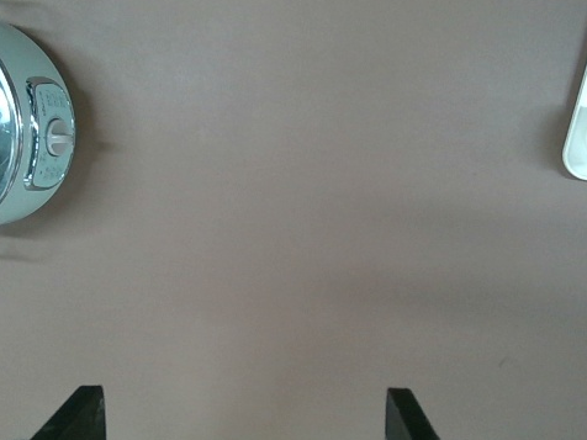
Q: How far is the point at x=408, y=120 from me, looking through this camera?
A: ~58.8cm.
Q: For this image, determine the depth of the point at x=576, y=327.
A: ~63.3cm.
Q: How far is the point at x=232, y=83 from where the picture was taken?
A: ~58.1cm.
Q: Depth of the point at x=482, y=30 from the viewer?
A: ~57.0cm.
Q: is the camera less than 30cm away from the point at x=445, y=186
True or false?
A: False.
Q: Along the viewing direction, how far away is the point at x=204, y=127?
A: ~59.1cm.
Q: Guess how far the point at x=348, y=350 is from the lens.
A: ~64.1cm.
